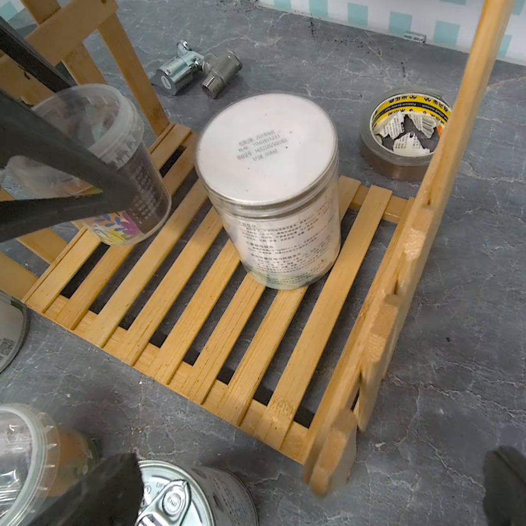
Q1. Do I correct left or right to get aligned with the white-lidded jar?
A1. left

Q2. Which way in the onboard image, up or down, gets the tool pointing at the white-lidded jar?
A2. up

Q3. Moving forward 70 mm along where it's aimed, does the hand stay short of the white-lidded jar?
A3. Yes

